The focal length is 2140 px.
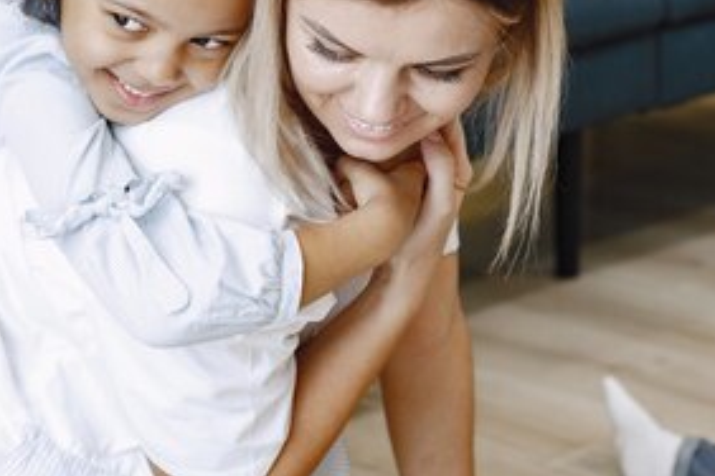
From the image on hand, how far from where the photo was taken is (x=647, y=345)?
9.91ft

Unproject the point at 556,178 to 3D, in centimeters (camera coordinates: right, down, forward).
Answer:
(31, -9, 329)

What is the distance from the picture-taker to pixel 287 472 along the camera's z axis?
1.76 metres

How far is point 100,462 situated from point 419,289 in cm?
31

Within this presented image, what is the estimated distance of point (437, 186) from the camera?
5.92 ft

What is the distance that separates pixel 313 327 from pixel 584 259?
1.65 m

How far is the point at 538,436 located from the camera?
2708mm

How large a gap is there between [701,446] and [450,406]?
0.61 m

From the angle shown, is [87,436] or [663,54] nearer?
[87,436]

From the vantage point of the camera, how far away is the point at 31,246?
175 centimetres

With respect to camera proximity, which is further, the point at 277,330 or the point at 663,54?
the point at 663,54

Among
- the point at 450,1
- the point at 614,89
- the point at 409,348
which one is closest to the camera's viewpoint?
the point at 450,1

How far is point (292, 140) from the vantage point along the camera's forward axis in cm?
166

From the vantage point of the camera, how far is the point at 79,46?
1.69 metres

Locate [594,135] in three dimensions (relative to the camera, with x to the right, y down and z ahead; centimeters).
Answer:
(47, -21, 427)

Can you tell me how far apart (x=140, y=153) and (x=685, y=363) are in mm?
1408

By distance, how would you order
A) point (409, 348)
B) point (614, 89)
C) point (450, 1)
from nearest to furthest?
point (450, 1), point (409, 348), point (614, 89)

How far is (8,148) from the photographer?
175 centimetres

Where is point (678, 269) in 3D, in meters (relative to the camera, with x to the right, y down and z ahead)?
(0.51, 0.05, 3.38)

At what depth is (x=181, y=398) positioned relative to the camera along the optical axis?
1.68 metres

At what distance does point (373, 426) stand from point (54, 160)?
3.80 ft

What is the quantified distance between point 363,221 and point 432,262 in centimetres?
14

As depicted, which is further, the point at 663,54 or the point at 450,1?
the point at 663,54
